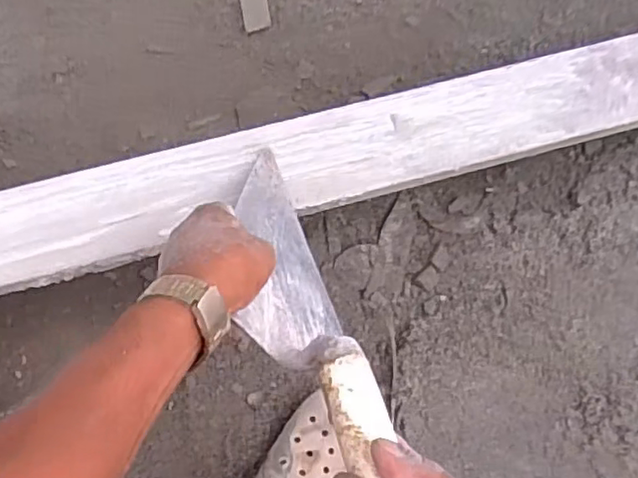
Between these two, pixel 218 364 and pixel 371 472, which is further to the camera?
pixel 218 364

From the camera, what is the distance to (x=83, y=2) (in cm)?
75.9

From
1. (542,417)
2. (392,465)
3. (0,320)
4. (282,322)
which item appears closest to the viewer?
(392,465)

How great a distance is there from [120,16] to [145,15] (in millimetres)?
30

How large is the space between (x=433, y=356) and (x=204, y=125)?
0.383 metres

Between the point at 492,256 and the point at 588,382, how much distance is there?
0.182 m

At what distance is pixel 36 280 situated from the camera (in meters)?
0.490

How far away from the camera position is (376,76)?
2.611 ft

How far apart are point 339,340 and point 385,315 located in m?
0.364

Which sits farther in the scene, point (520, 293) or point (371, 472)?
point (520, 293)

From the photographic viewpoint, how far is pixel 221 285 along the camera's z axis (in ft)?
1.165

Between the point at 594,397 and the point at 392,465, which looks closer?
the point at 392,465

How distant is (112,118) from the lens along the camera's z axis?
0.740m

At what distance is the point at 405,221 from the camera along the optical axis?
2.531ft

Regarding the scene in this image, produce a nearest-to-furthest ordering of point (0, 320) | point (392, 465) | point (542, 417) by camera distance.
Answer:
point (392, 465), point (0, 320), point (542, 417)

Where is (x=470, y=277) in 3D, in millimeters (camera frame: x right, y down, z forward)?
(175, 50, 775)

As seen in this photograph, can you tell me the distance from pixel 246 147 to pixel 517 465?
481mm

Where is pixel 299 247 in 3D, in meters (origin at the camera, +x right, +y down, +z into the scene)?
(-0.018, 0.009, 0.512)

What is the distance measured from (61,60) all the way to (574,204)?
25.12 inches

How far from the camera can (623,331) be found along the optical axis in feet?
2.582

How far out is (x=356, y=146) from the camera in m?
0.564

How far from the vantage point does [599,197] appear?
0.823 metres

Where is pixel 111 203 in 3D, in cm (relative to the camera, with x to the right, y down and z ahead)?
(-17.2, -2.8, 50.2)
